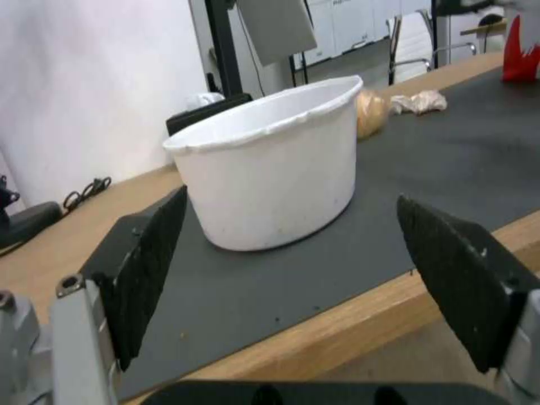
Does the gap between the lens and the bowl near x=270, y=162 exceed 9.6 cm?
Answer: Yep
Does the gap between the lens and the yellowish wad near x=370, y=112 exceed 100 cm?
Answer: Nope
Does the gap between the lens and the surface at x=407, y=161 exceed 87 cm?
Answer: Nope
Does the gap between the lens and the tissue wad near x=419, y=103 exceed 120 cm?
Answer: Nope
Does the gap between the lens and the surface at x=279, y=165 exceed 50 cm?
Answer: Nope
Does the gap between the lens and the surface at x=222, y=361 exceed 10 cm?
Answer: Yep
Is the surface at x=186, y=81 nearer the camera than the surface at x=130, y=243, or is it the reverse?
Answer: The surface at x=130, y=243
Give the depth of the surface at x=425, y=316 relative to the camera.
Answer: 19.8 cm
